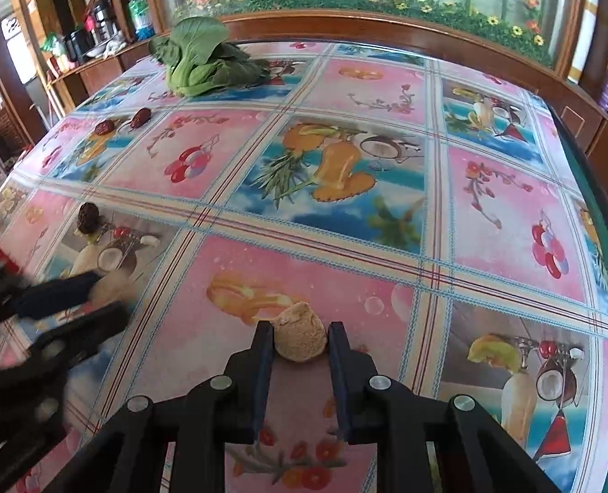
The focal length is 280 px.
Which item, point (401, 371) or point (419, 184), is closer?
point (401, 371)

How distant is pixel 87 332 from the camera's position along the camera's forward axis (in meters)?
0.094

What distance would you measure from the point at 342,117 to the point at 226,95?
5.75 inches

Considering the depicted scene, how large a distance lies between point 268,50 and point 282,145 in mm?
260

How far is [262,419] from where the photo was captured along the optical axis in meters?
0.072

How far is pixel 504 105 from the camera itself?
25.3 cm

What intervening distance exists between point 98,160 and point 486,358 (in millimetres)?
376

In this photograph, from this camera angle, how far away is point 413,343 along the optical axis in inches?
4.86

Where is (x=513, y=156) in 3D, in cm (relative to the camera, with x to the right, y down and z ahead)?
(20.7, -9.1, 21.0)

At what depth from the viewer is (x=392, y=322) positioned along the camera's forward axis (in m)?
0.130

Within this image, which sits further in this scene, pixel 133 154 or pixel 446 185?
pixel 133 154

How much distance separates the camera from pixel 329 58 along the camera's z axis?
12.43 inches

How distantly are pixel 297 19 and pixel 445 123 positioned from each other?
38.56 inches

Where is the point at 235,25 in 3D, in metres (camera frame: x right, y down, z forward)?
(-0.282, -0.940, 0.886)

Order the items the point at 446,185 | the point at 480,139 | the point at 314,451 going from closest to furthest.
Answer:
the point at 314,451
the point at 446,185
the point at 480,139

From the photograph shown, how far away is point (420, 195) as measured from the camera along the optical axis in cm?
17.9

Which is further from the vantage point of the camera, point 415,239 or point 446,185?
point 446,185

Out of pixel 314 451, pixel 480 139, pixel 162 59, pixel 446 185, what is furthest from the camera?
pixel 162 59

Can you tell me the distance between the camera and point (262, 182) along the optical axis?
0.190 m

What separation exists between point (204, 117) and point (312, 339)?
0.806ft

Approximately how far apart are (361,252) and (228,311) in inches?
3.10

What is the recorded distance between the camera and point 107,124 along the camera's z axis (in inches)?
10.46

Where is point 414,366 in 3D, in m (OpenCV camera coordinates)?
(0.053, 0.056, 0.117)
